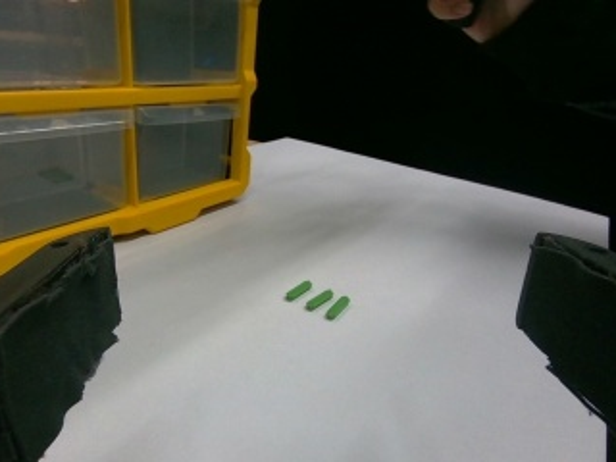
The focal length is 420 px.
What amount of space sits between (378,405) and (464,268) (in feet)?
0.630

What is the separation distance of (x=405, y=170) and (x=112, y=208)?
17.41 inches

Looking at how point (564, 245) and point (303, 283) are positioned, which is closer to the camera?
point (564, 245)

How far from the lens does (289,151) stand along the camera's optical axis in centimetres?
66.0

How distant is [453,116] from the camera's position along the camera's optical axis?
30.06 inches

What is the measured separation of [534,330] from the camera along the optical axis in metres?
0.094

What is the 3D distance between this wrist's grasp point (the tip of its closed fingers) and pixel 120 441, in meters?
0.133

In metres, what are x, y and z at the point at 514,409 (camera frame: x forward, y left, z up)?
(0.228, -0.109, -0.094)

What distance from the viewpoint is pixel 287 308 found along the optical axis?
0.925 ft

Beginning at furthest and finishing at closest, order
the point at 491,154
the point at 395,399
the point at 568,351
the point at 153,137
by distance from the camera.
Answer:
the point at 491,154
the point at 153,137
the point at 395,399
the point at 568,351

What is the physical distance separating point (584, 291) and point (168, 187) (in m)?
0.342

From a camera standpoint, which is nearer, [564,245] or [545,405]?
[564,245]

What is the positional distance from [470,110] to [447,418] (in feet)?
2.116

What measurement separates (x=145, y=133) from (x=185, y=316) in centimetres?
15.9

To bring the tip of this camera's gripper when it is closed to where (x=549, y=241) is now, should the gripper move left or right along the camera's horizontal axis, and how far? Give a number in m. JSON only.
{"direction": "right", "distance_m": 0.048}

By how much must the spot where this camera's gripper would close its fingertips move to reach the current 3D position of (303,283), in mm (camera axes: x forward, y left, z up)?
(193, 6, -31)

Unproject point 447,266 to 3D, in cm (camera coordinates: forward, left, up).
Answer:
(36.9, -11.9, -3.1)

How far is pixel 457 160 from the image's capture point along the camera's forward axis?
0.773m

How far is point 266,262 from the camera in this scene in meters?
0.334

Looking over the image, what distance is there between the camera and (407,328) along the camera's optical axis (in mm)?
280

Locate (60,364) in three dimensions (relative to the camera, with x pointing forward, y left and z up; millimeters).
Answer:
(64, 40, -22)

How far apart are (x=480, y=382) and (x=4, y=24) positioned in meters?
0.342

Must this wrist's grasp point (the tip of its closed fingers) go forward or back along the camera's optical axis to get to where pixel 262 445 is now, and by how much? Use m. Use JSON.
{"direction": "forward", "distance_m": 0.071}

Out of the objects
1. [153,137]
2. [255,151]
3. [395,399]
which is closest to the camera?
[395,399]

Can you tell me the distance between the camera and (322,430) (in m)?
0.197

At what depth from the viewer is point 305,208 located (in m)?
0.451

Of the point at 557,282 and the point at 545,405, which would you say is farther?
the point at 545,405
